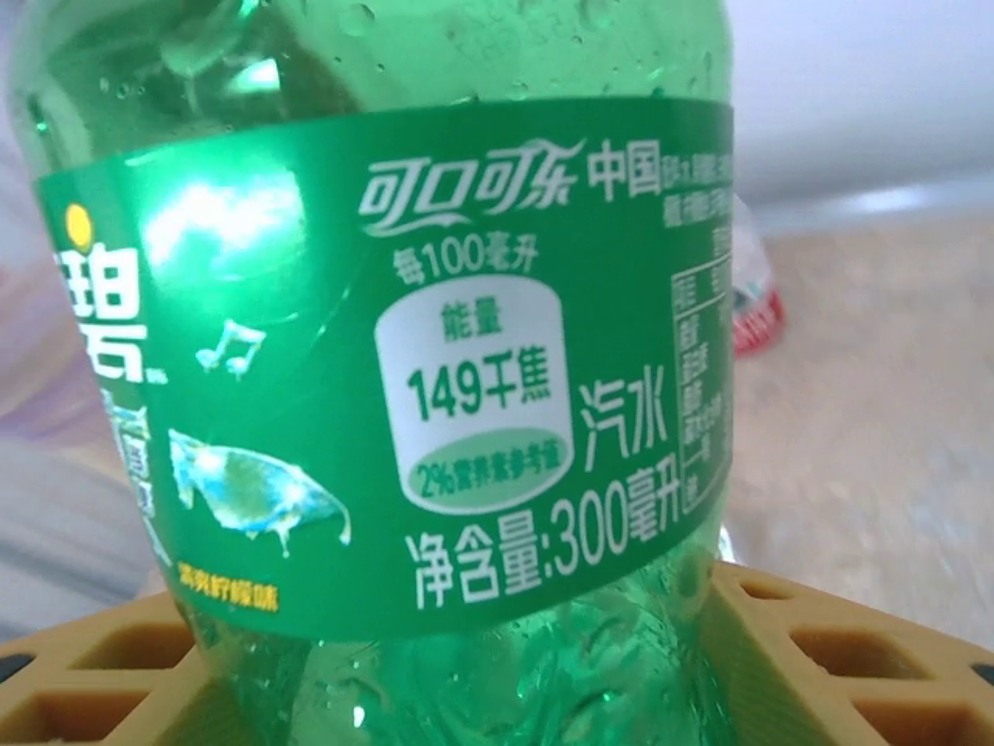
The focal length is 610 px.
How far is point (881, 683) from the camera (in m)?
0.059
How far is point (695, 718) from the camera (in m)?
0.071
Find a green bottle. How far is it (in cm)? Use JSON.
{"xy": [395, 255], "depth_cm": 4.6}
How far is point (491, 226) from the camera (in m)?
0.047
